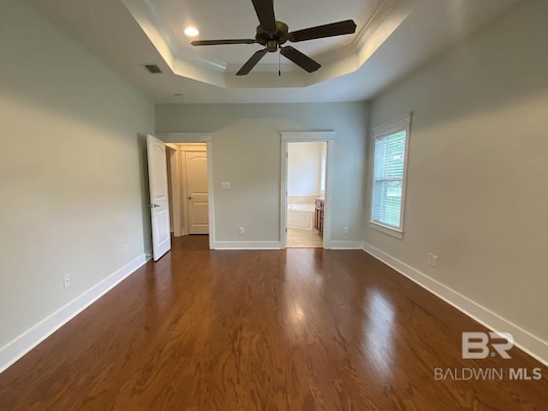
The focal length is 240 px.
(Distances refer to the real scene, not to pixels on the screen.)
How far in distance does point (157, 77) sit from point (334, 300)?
344 centimetres

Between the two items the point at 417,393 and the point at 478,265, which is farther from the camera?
the point at 478,265

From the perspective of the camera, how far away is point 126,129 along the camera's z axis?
3.14 metres

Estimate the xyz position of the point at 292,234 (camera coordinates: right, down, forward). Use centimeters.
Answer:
(41, 69, 587)

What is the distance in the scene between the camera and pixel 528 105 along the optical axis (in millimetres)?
1957

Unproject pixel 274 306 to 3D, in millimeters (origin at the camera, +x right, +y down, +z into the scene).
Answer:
(-12, 1016, 2468)

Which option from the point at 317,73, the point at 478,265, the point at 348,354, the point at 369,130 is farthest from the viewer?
the point at 369,130

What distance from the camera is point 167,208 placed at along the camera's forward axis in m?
4.22

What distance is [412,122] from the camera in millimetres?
3262

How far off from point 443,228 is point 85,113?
3933 millimetres

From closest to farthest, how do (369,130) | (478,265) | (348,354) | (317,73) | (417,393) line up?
1. (417,393)
2. (348,354)
3. (478,265)
4. (317,73)
5. (369,130)

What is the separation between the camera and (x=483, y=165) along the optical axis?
91.1 inches

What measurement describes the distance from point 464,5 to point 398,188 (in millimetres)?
2133

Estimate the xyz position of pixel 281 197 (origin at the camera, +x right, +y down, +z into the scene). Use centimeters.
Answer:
(11, -14, 446)

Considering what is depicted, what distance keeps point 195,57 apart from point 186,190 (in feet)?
10.9

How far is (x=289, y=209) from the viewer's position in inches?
270

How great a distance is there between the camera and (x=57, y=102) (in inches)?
77.3

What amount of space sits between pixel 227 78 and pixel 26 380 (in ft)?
12.3

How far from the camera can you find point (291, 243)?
16.4 feet

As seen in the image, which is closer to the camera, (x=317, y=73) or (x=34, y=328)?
(x=34, y=328)

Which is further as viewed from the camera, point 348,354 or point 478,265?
point 478,265

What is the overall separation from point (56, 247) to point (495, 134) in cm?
386

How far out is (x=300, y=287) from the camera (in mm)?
2921
